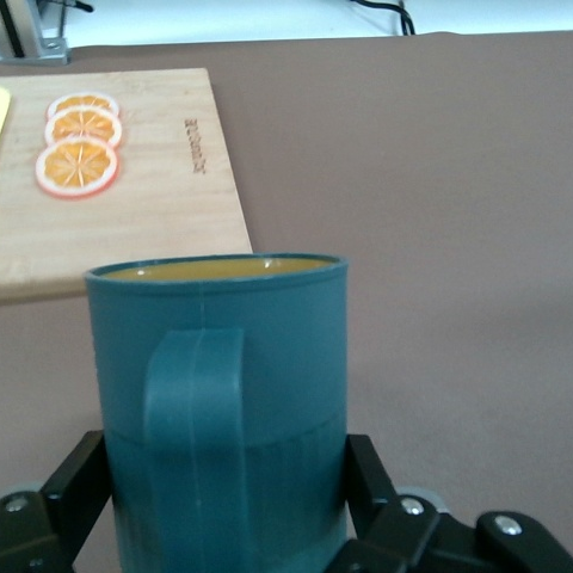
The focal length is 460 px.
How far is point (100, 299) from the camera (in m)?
0.116
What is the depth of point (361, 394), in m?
0.257
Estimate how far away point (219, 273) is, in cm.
17.6
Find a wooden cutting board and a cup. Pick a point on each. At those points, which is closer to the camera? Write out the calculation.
Wooden cutting board: at (172, 202), depth ≈ 31.8 cm
Cup: at (220, 351), depth ≈ 10.2 cm
Comparison: 10.2 < 31.8
Closer: cup
